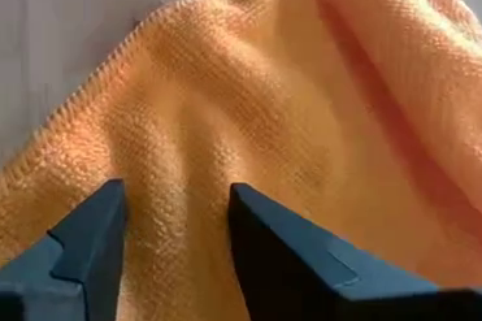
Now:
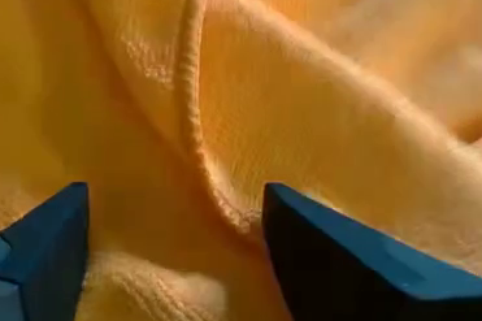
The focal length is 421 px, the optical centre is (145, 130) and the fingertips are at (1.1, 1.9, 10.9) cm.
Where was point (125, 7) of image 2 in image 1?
[464, 112]
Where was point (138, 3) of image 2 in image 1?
[477, 109]
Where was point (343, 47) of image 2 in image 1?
out of view
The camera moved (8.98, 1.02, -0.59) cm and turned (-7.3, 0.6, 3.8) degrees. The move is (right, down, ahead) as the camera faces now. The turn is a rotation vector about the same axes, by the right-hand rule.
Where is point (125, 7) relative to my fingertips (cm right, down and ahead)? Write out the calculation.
Match in image 1: (464, 112)
Lens distortion: small
Corrected for the turn = (464, 112) rotated by (7.3, -0.6, -3.8) degrees = (459, 37)
Shift in x = 459 - 125 = 334 px
Pixels from centre = 459 - 145 = 314 px
Depth = (focal length * move right - pixels from centre * move ahead) / shift = (421 * 8.98 - 314 * (-0.59)) / 334 = (3780.58 - (-185.26)) / 334 = 3965.84 / 334 = 11.9 cm
Right of the camera = (x - centre x) * depth / focal length = (125 - 145) * 11.9 / 421 = -0.6 cm
Down from the camera = (y - centre y) * depth / focal length = (7 - 130) * 11.9 / 421 = -3.5 cm
Offset = (right, down, depth) - fingertips = (-0.6, -3.5, 11.9) - (1.1, 1.9, 10.9) = (-1.7, -5.4, 1.0) cm
Would the fingertips close on that exact spot? no
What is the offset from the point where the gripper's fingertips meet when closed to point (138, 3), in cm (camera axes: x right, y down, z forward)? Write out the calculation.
Match in image 1: (477, 109)
Lens distortion: small
Corrected for the turn = (477, 109) rotated by (7.3, -0.6, -3.8) degrees = (472, 33)
Shift in x = 472 - 138 = 334 px
Pixels from centre = 472 - 145 = 327 px
Depth = (focal length * move right - pixels from centre * move ahead) / shift = (421 * 8.98 - 327 * (-0.59)) / 334 = (3780.58 - (-192.93)) / 334 = 3973.51 / 334 = 11.9 cm
Right of the camera = (x - centre x) * depth / focal length = (138 - 145) * 11.9 / 421 = -0.2 cm
Down from the camera = (y - centre y) * depth / focal length = (3 - 130) * 11.9 / 421 = -3.6 cm
Offset = (right, down, depth) - fingertips = (-0.2, -3.6, 11.9) - (1.1, 1.9, 10.9) = (-1.3, -5.5, 1.0) cm
Would the fingertips close on that exact spot? no
